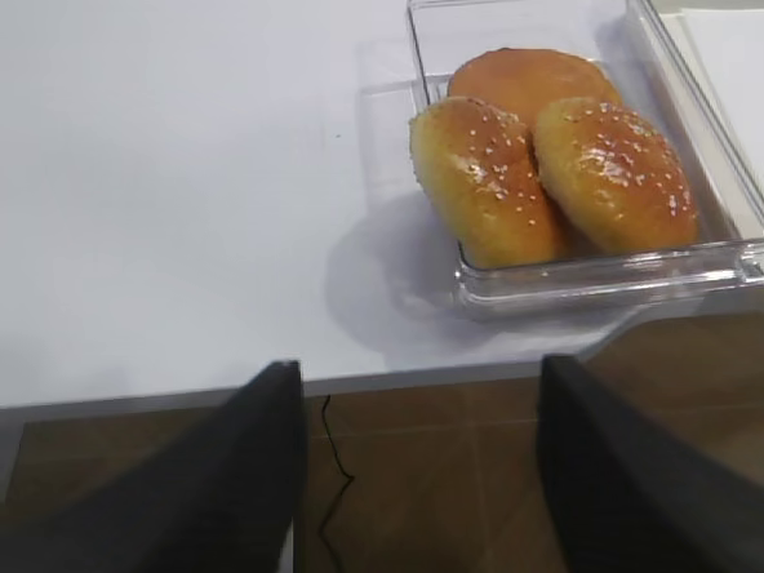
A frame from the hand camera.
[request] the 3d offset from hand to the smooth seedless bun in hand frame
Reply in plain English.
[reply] Shift 0.062m to the right, 0.046m up and 0.243m forward.
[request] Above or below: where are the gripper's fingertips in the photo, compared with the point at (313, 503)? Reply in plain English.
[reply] The gripper's fingertips appear above the point at (313, 503) in the photo.
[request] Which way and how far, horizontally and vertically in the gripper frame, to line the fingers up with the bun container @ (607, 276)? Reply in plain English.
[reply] The alignment correction needed for the bun container @ (607, 276) in gripper coordinates is 0.080m to the right and 0.023m down.
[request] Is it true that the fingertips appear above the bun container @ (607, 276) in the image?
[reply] No.
